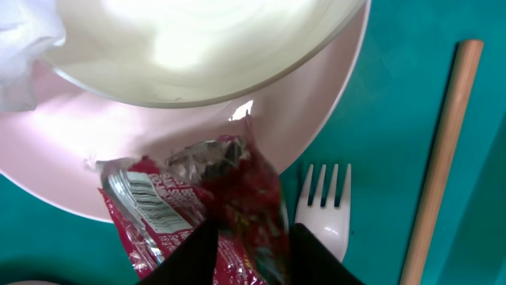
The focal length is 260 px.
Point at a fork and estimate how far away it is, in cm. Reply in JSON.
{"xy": [326, 220], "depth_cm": 11.7}
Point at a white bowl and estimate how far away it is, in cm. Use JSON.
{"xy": [160, 54], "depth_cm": 11.6}
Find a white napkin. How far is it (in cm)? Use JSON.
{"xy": [32, 30], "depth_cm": 6.4}
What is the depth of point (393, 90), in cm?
11.1
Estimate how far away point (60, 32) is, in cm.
6.6
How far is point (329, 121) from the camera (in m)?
0.12
